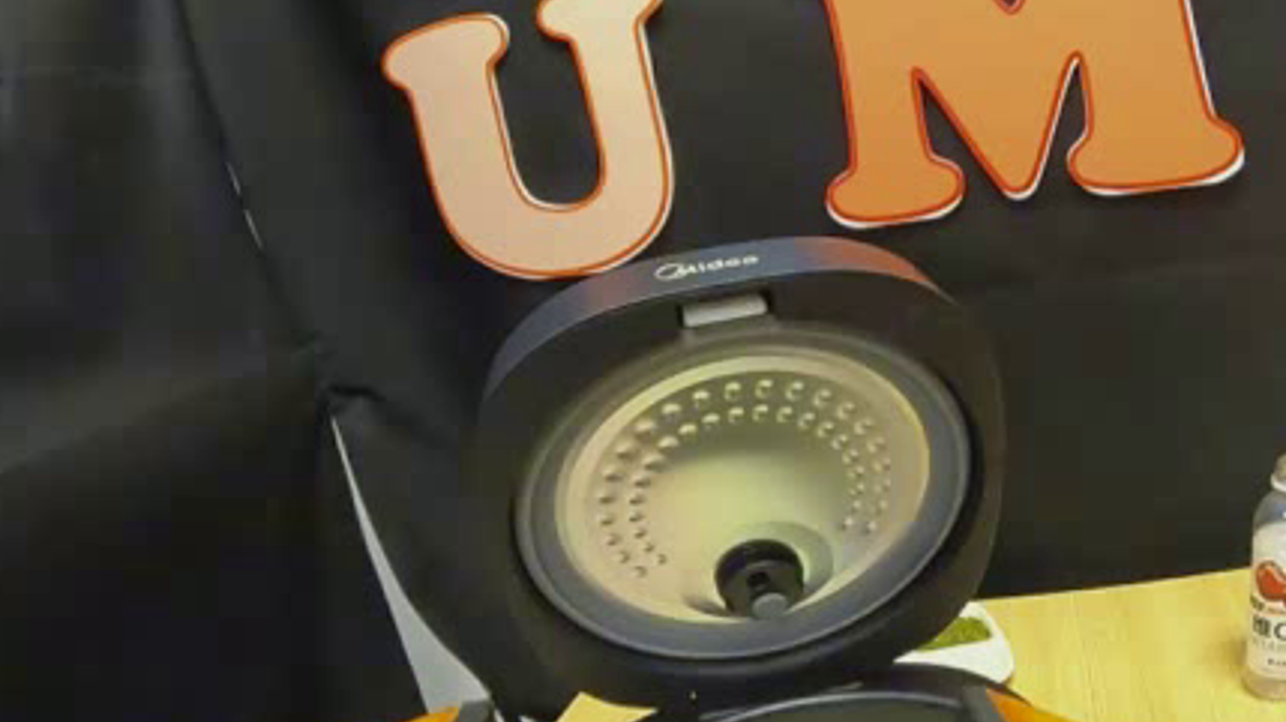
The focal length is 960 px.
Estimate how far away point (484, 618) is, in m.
1.178
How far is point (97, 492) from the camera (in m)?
0.788
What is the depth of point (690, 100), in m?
0.867
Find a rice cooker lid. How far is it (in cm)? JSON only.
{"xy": [744, 390], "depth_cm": 39.3}
